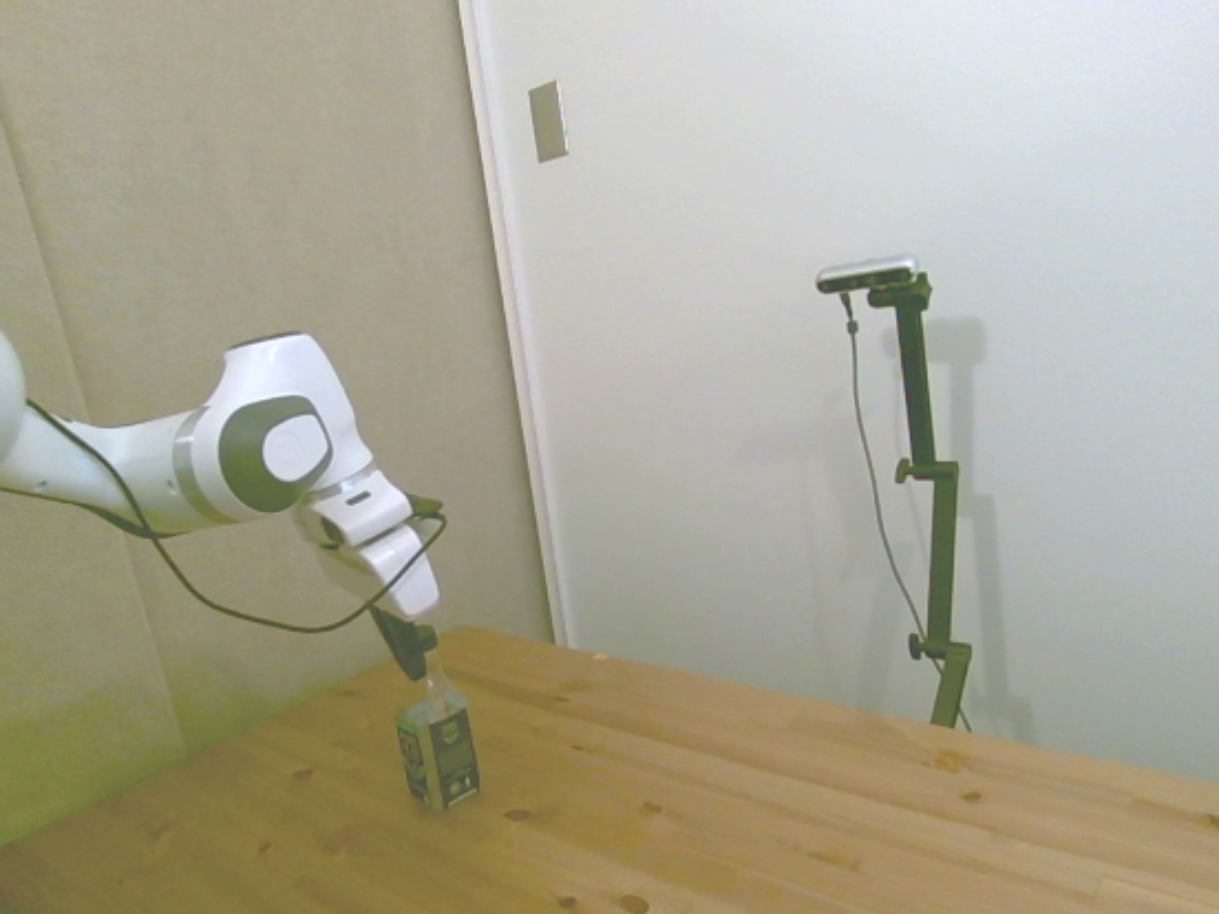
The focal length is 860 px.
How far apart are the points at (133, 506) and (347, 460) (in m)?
0.170
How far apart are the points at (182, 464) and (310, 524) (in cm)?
12.9
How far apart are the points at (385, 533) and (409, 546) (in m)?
0.024
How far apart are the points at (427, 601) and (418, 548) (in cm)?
4.7
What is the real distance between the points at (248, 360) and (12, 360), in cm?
21.1
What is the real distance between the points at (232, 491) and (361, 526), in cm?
10.9
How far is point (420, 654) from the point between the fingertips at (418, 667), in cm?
2.0
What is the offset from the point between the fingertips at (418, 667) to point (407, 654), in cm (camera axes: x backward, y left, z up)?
2.3, 0.6, 1.7
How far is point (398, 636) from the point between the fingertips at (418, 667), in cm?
5.2
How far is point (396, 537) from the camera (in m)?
0.733
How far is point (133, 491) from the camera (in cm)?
67.4
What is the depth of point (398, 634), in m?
0.825
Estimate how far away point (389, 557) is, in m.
0.725
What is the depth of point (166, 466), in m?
0.656
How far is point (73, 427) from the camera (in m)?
0.643
